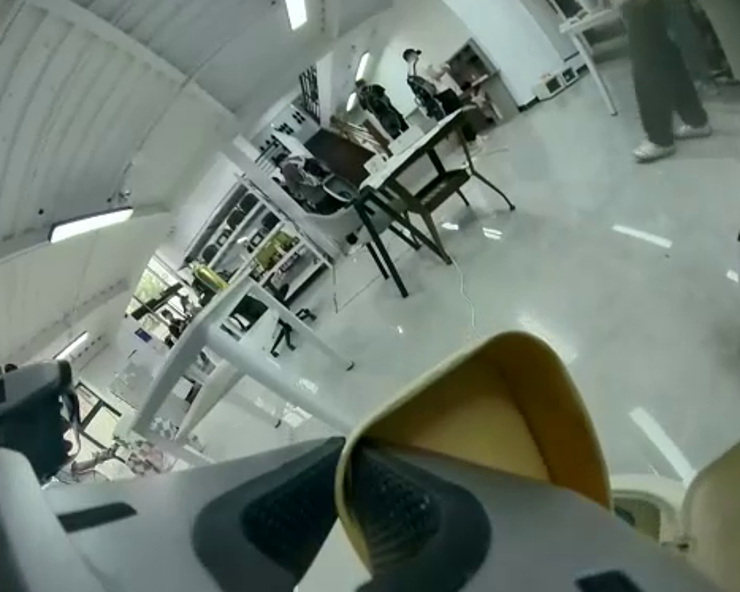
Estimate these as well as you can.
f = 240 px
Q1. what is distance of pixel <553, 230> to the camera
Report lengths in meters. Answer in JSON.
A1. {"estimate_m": 1.028}

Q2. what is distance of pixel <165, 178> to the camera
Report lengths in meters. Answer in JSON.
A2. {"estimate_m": 2.835}

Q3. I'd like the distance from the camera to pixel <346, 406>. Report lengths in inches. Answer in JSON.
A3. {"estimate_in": 45.5}

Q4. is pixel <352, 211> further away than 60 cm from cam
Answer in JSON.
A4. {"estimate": true}

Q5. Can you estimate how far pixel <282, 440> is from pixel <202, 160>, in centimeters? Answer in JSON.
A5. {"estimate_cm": 440.2}

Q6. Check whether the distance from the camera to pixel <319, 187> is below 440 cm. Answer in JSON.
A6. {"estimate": true}

